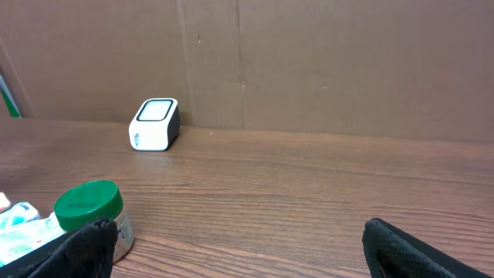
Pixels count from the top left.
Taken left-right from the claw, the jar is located 0.173 m to the left.
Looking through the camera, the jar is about 0.278 m away.
